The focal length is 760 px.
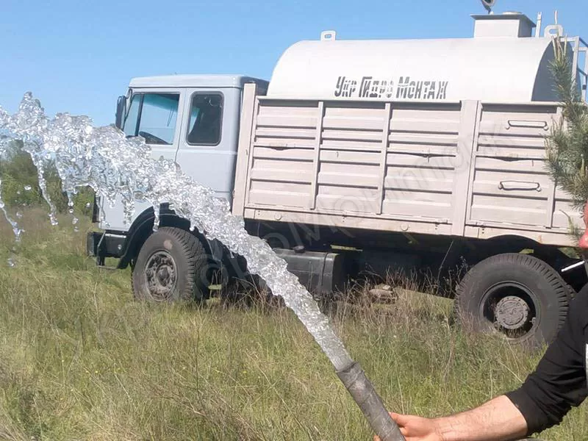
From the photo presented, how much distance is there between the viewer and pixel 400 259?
26.0 ft

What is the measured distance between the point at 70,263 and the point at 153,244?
3.46 m

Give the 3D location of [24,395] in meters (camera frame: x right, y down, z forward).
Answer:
(-1.65, 1.07, 4.63)

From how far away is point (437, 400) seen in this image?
4.88 metres

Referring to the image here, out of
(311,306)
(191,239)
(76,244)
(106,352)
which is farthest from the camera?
(76,244)

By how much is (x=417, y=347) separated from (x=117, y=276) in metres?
6.32

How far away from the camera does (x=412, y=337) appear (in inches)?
233

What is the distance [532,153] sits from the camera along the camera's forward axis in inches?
269

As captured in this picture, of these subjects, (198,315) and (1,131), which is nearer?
(1,131)

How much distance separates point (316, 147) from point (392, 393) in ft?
11.0

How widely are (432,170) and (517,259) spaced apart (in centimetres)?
114

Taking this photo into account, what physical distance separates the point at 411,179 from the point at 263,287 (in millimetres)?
1964

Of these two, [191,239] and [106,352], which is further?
[191,239]

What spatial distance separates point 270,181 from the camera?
26.4 feet

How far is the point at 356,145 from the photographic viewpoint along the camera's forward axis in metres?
7.57

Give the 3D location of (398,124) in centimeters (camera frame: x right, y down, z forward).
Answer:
(102, -94, 740)

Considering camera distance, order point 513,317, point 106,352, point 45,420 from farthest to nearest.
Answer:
1. point 513,317
2. point 106,352
3. point 45,420

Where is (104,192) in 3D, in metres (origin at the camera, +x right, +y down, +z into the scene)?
(-1.84, -0.27, 7.33)

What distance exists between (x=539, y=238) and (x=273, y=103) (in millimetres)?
3078

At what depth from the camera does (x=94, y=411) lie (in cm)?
443

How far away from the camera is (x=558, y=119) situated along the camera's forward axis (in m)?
6.64

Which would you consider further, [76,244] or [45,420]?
[76,244]

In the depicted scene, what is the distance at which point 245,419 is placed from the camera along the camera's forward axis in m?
4.04
